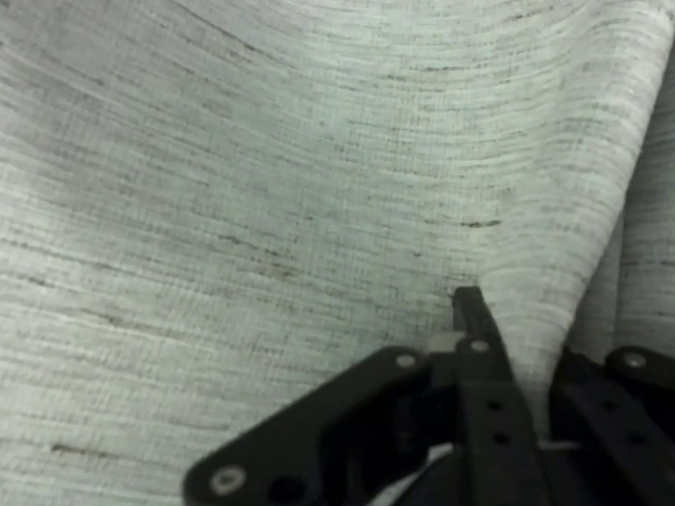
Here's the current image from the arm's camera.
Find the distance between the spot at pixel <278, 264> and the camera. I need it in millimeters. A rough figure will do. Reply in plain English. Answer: Estimated at 182 millimetres.
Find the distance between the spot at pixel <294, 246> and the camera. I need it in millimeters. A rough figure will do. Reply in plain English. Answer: Estimated at 186 millimetres.
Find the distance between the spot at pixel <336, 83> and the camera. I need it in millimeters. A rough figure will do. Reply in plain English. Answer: Estimated at 209 millimetres.
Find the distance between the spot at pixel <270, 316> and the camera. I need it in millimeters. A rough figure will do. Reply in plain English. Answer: Estimated at 177 millimetres.
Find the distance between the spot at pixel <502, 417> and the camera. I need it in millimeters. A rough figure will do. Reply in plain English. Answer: Estimated at 93 millimetres.
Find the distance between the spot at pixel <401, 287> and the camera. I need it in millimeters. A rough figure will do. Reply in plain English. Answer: Estimated at 183 millimetres.
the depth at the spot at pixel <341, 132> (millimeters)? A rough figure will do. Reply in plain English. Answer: 203 millimetres.
